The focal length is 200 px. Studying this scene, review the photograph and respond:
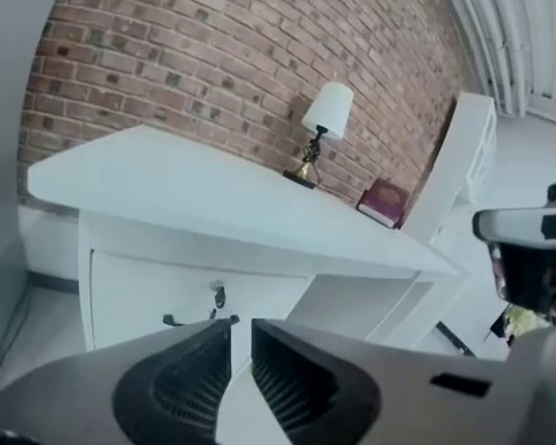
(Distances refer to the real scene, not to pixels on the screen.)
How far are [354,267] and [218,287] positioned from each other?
254 mm

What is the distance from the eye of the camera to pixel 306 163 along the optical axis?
29.45 inches

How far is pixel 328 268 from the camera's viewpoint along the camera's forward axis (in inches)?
13.44

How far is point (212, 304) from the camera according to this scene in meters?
0.260

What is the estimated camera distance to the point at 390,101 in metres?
0.951

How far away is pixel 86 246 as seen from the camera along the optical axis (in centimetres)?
14.6

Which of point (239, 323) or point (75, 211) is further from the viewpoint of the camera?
point (75, 211)

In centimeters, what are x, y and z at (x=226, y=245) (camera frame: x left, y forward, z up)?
(5.7, 22.2, -2.6)

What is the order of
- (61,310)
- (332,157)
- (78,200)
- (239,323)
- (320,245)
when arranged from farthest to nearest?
1. (332,157)
2. (61,310)
3. (239,323)
4. (320,245)
5. (78,200)

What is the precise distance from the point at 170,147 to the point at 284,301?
36.8 cm

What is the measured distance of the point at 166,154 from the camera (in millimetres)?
289

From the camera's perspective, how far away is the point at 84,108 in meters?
0.394

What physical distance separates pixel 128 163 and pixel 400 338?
47.44 inches

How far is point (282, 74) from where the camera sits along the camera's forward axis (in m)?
0.649

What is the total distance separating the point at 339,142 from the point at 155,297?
0.947 meters

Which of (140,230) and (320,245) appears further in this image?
(320,245)

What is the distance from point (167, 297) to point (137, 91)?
616 mm

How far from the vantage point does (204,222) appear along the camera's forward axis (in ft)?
0.471

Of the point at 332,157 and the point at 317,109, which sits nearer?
the point at 317,109

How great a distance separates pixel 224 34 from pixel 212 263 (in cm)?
70.8

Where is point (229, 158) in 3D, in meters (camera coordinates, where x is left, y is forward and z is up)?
(0.141, 0.576, 0.191)

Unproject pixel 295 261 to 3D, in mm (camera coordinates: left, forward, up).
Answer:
(-26, 291, -56)

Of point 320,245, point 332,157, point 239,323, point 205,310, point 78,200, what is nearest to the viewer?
point 78,200
